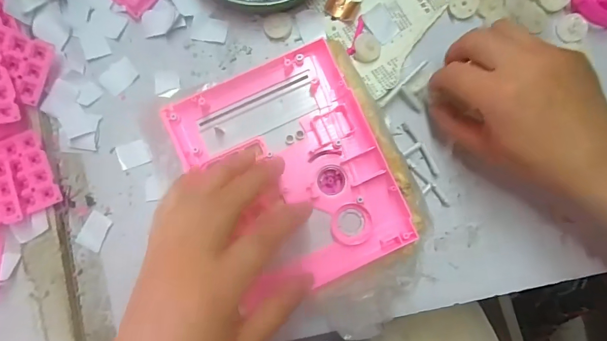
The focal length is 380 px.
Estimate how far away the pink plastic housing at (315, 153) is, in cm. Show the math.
Opposite edges: (244, 72), (340, 287)
Real span ≈ 17.5 cm
Span in the image = √((340 − 244)² + (287 − 72)²) = 235 px
Depth = focal length × real span ÷ span in the image = 380 × 17.5 ÷ 235 = 28.3 cm
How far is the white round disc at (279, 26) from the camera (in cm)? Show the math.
Opposite edges: (262, 26), (292, 26)
Real span ≈ 2.5 cm
Span in the image = 292 − 262 = 30 px
Depth = focal length × real span ÷ span in the image = 380 × 2.5 ÷ 30 = 31.7 cm
